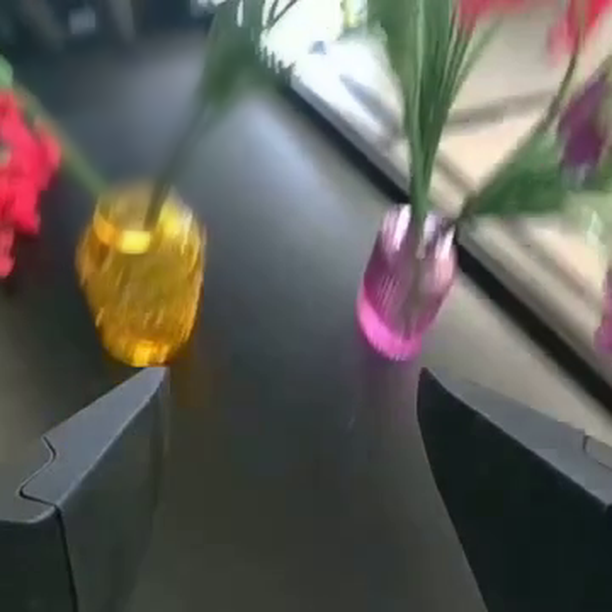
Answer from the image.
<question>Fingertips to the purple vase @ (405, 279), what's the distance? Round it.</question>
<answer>0.24 m</answer>
